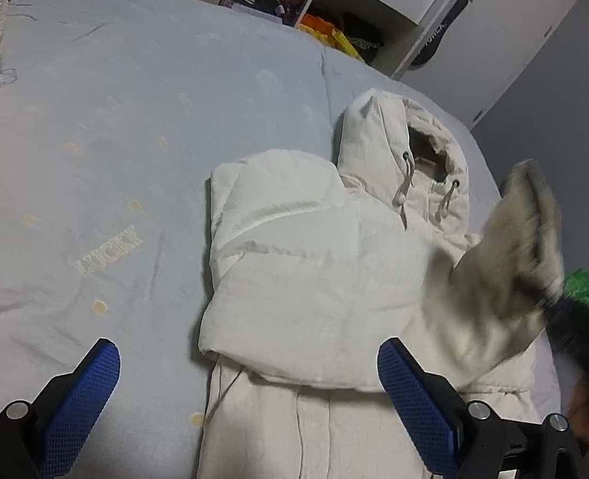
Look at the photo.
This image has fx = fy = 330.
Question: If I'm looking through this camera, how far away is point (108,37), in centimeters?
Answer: 44.4 cm from the camera.

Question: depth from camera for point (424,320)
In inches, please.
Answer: Close to 10.6 in.

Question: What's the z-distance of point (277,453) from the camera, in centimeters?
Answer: It's 18.2 cm away.

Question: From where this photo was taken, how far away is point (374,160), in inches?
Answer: I'd estimate 16.9 in.

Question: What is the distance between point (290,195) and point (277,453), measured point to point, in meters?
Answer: Approximately 0.249 m.

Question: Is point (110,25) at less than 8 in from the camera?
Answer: no

